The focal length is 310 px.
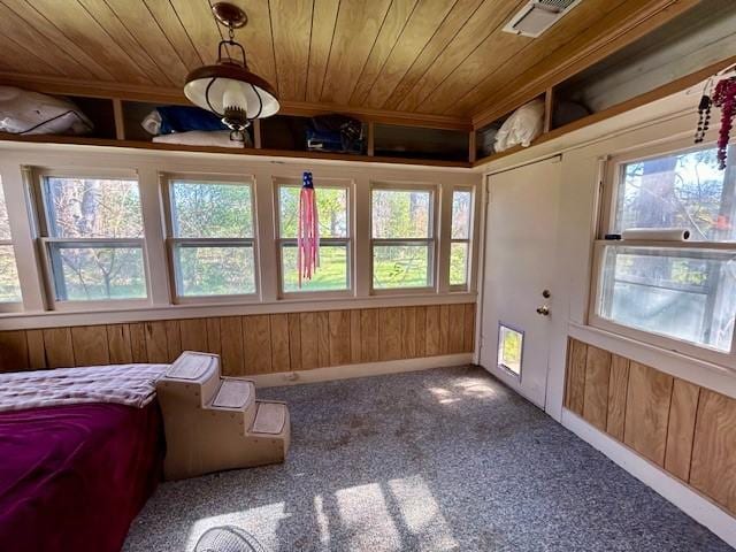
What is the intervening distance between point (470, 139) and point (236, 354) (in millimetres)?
3004

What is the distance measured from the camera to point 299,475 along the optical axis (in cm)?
182

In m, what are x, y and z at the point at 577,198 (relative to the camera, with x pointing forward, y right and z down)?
(2.12, 1.44, -0.53)

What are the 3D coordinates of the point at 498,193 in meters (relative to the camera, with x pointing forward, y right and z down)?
(2.94, 1.24, -0.78)

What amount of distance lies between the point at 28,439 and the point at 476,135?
3.62m

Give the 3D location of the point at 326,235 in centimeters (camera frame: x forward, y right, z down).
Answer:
(292, -40, -39)

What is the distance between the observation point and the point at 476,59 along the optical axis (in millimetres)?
1870

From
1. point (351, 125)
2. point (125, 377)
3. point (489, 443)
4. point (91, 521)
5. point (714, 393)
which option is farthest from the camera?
point (351, 125)

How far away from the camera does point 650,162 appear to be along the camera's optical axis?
1757 millimetres

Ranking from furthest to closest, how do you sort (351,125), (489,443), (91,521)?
(351,125), (489,443), (91,521)

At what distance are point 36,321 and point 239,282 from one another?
59.7 inches

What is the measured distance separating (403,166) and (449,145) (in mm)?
641

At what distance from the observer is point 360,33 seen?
64.1 inches

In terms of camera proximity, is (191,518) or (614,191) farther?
(614,191)

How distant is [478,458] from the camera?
1.97 metres

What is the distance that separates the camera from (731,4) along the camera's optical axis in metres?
1.35

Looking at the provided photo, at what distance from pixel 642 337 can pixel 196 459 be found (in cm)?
267

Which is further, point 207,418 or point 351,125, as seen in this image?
point 351,125

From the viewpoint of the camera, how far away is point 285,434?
1.96 meters

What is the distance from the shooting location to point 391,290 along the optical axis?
3.16m

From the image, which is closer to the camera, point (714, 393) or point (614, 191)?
point (714, 393)

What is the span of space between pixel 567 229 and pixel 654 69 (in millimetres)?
958

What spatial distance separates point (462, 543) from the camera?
1413 mm
